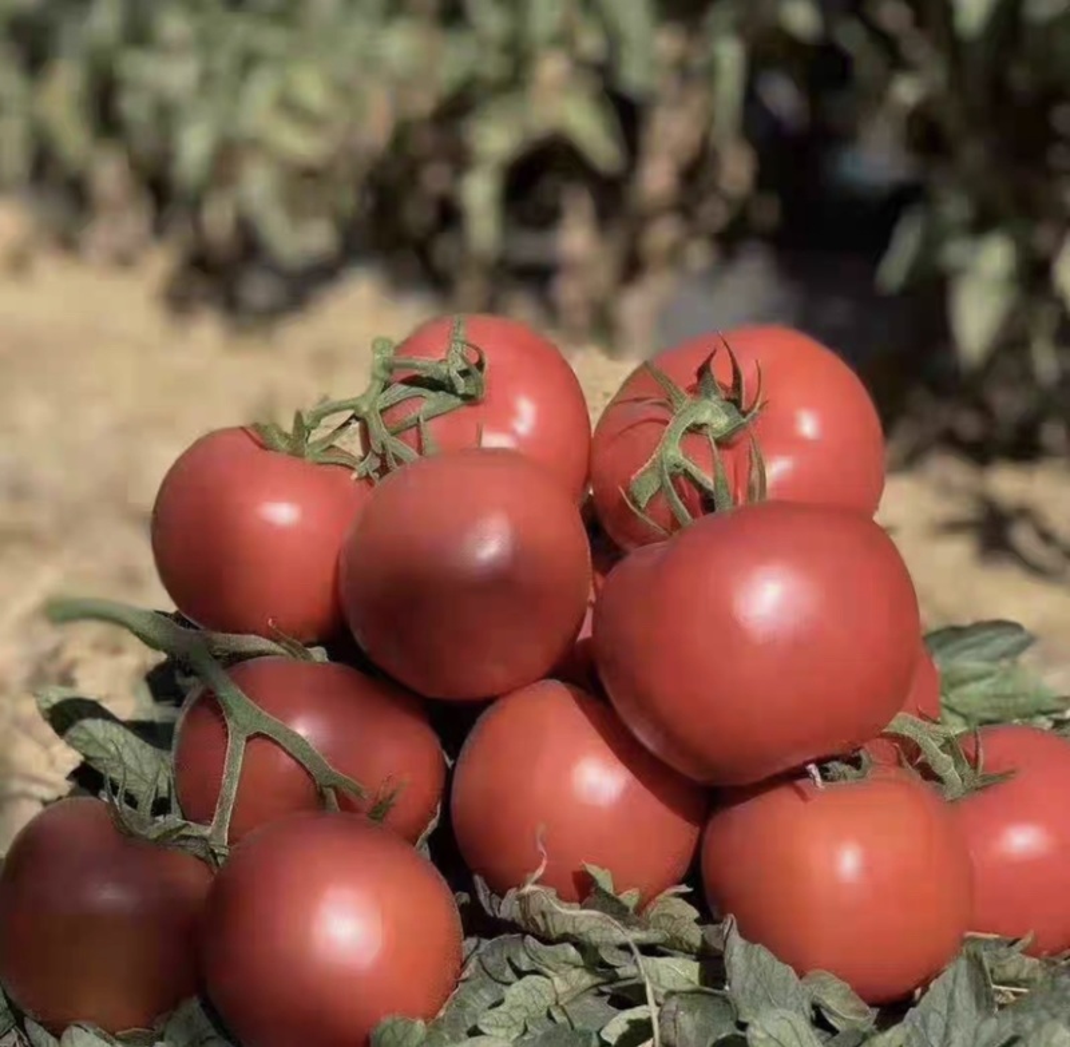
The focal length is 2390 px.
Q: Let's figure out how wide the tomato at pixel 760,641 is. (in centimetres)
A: roughly 8.1 cm
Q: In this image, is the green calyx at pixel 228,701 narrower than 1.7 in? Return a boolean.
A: false
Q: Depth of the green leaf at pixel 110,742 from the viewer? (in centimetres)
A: roughly 68.2 cm
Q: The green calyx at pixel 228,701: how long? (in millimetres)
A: roughly 102 mm
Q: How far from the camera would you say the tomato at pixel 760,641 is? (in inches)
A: roughly 23.4 in
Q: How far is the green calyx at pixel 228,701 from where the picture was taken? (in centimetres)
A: roughly 62.7 cm
